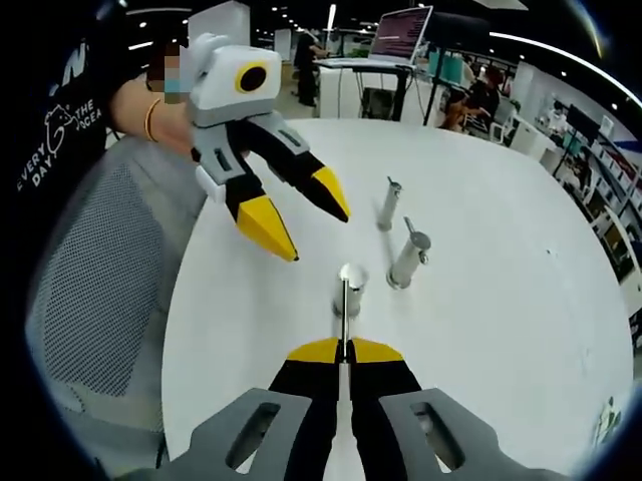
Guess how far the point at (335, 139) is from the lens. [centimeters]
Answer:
41.1 cm
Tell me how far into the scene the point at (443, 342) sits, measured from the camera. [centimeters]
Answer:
16.9 cm
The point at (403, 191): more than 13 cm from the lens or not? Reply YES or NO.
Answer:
YES
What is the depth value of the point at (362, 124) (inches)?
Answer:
18.9 in
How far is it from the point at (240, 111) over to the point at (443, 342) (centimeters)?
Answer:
27.5 cm
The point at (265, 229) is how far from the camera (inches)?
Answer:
4.9 in
